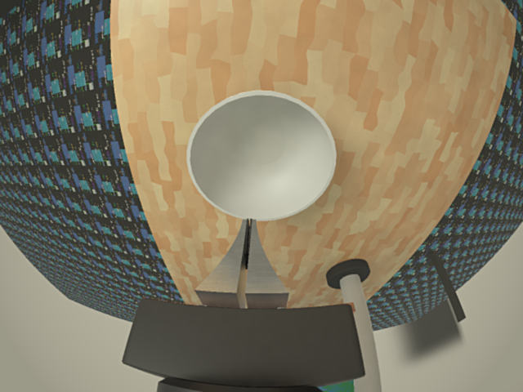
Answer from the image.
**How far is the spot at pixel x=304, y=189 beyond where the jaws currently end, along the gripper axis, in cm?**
7.4 cm

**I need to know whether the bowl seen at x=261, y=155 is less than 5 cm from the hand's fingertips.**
no

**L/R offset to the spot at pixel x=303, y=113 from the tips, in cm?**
right by 4.3 cm

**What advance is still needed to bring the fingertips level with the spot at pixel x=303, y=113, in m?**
0.075 m

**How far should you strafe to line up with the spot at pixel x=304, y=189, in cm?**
right by 5.1 cm

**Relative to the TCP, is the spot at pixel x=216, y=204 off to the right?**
no

